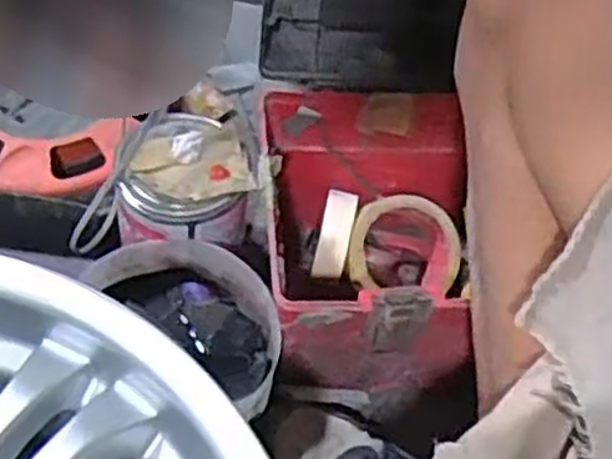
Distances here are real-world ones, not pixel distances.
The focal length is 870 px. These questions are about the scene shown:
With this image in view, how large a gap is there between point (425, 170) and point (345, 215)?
0.263 feet

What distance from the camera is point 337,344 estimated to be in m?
0.626

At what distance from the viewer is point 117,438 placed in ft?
1.489

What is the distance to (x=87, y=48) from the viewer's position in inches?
31.60

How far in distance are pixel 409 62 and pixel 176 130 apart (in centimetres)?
19.0

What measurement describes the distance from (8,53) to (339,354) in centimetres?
42.7

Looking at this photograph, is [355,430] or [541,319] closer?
[541,319]

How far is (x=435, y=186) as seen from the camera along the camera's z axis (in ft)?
2.456

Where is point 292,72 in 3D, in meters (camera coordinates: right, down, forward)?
(-0.011, -0.120, 0.667)

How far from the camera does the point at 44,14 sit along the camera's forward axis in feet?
2.615

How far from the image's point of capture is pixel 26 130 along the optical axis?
70.1 centimetres

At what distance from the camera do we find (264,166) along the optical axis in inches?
24.65

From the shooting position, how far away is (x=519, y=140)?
1.408 feet

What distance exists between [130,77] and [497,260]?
1.485 ft

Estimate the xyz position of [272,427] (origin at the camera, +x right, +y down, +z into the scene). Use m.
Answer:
(-0.025, 0.145, 0.634)

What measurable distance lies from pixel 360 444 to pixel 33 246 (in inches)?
12.74

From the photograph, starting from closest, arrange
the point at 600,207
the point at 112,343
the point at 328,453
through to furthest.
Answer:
the point at 600,207 < the point at 112,343 < the point at 328,453

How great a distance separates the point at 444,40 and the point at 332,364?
26.5 cm

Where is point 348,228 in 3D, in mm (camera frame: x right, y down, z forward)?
(35, -1, 713)

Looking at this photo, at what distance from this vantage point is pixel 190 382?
1.453 feet

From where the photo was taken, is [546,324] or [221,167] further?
[221,167]

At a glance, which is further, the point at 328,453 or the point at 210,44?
the point at 210,44

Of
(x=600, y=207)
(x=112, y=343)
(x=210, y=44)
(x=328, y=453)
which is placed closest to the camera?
(x=600, y=207)
